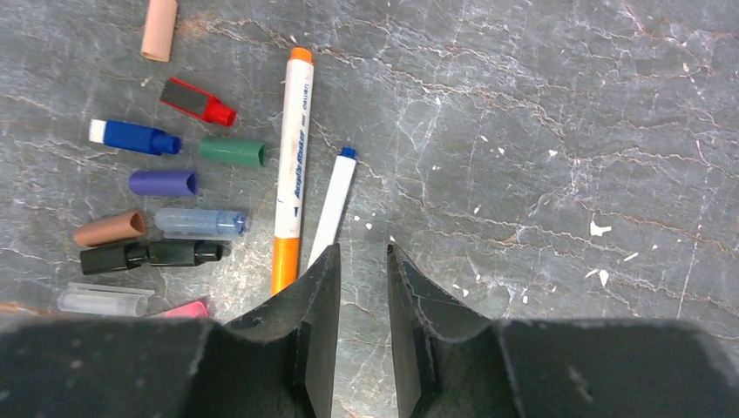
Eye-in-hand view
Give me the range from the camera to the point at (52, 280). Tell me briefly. Estimated at 0.20 m.
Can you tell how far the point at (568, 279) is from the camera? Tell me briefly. Estimated at 0.19 m.
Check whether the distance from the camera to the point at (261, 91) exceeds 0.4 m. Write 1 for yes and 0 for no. 0
